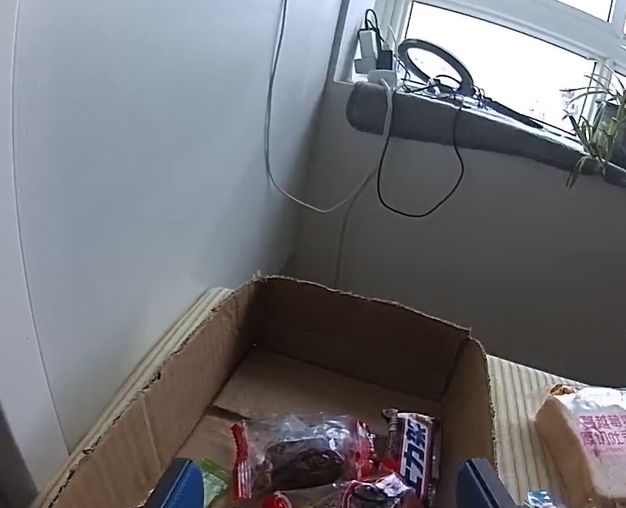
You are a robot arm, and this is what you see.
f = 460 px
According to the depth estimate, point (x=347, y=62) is 75.8 cm from the camera.
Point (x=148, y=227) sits 30.2 cm from the camera.
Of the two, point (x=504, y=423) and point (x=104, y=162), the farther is point (x=504, y=423).
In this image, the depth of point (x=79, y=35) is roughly 17.8 cm.
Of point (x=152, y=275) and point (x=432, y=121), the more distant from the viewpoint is point (x=432, y=121).
